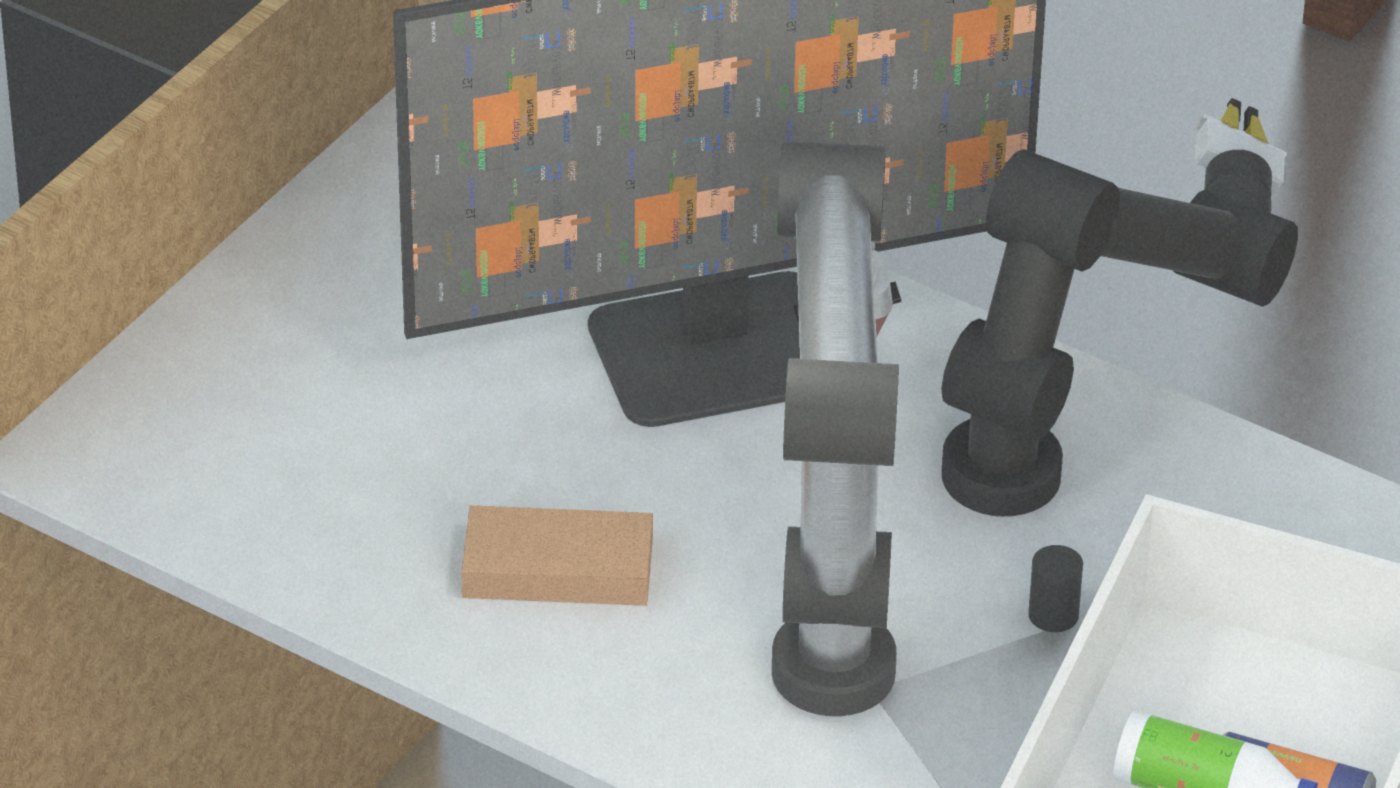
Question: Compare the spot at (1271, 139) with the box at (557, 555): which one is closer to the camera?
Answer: box at (557, 555)

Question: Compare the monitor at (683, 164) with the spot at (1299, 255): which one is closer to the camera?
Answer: monitor at (683, 164)

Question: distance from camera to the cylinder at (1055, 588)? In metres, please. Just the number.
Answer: 4.57

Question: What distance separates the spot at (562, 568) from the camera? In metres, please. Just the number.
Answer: 4.62

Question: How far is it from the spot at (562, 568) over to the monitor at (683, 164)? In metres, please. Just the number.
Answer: 0.39

